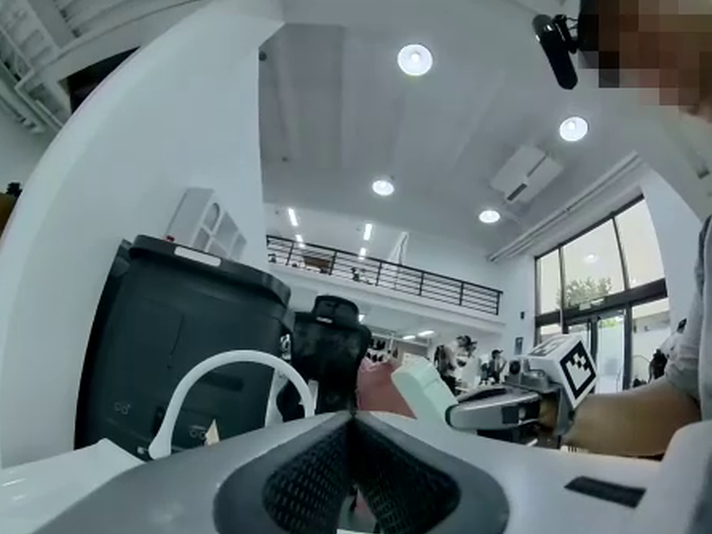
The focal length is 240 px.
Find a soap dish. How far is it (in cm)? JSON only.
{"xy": [420, 390], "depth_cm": 26.0}
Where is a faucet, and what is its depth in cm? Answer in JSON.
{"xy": [225, 358], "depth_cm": 29.8}
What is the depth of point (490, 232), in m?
6.551
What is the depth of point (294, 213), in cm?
678.8
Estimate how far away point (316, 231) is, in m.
6.918
